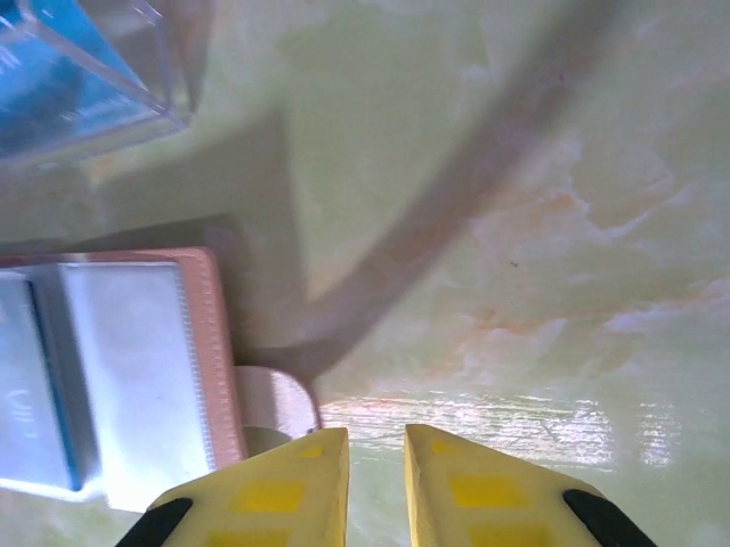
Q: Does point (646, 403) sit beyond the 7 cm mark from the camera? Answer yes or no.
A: Yes.
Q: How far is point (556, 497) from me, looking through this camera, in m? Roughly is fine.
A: Depth: 0.06 m.
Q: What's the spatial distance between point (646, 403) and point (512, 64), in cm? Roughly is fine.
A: It comes to 10 cm.
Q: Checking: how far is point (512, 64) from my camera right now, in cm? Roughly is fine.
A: 11 cm or so.
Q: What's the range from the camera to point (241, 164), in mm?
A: I'd estimate 140 mm.
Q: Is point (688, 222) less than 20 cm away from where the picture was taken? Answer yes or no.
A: Yes.
